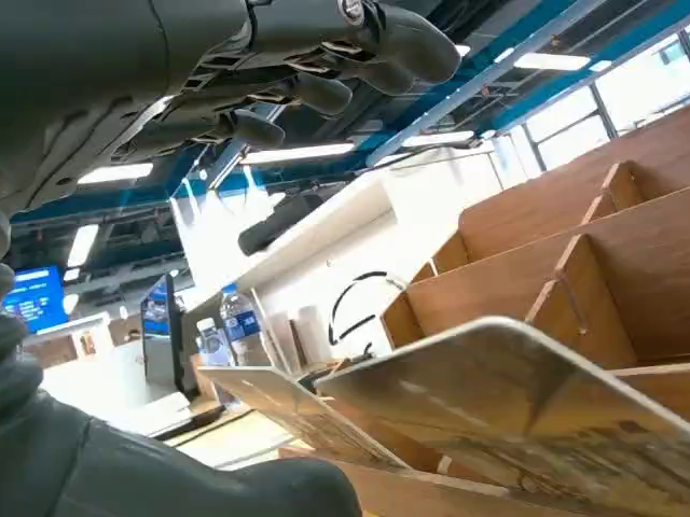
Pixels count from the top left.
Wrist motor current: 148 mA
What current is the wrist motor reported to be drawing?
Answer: The wrist motor current is 148 mA.
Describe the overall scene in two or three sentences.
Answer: A dark robotic hand reaches in from the left over a tilted view of an indoor workspace. Two thin, card-like panels stand in front of a brown wooden organizer with compartments, and plastic bottles and a monitor are visible behind them. Overhead there are blue beams and bright strip lights, with windows at the upper right.
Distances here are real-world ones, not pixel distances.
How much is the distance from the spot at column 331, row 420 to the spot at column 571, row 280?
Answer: Roughly 9.1 cm
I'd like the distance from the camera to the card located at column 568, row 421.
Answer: Roughly 5.3 cm
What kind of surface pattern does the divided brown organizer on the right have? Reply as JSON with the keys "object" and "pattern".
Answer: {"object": "divided brown organizer", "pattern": "wood grain"}
